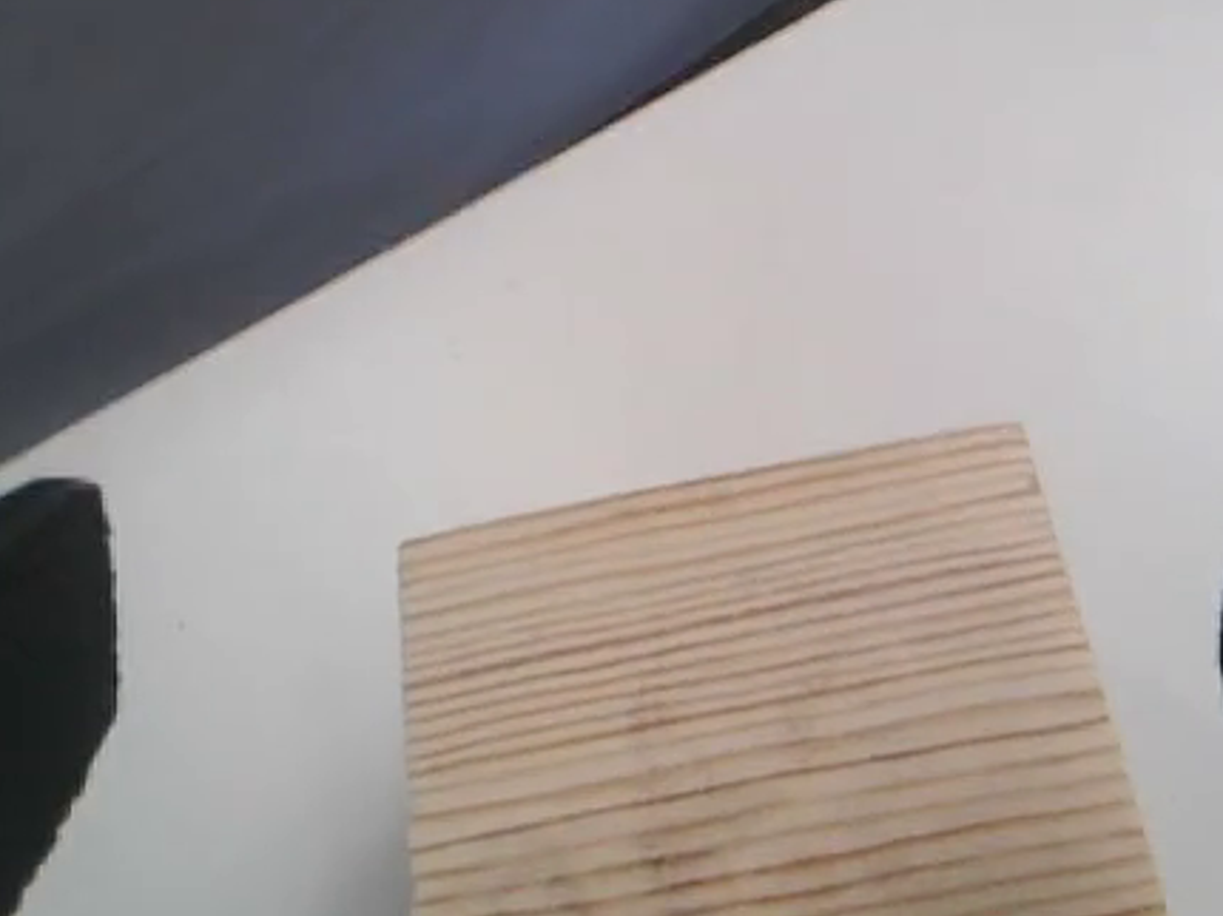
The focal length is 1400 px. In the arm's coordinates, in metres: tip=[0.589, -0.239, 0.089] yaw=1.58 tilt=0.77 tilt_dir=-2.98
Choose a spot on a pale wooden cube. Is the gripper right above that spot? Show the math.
Pale wooden cube: pixel (763, 732)
Spot straight below the gripper: (735, 687)
Gap right in the image ≈ 0.003 m
Gap up in the image ≈ -0.005 m
Image right, in the arm's axes = (cos(yaw), sin(yaw)) = (cos(1.58), sin(1.58)) = (-0.009, 1.000)
Image up, in the arm's axes = (-sin(yaw), cos(yaw)) = (-1.000, -0.009)
Move = gap right × image right + gap up × image up = 0.003 × (-0.009, 1.000) + (-0.005) × (-1.000, -0.009) = (0.005, 0.003) m
Goal = tip + move = (0.589, -0.239) + (0.005, 0.003) = (0.594, -0.236) m
Length of the move = √(0.005² + 0.003²) = 0.006 m
Lined up (within 0.02 m)? 0.006 < 0.02, so yes
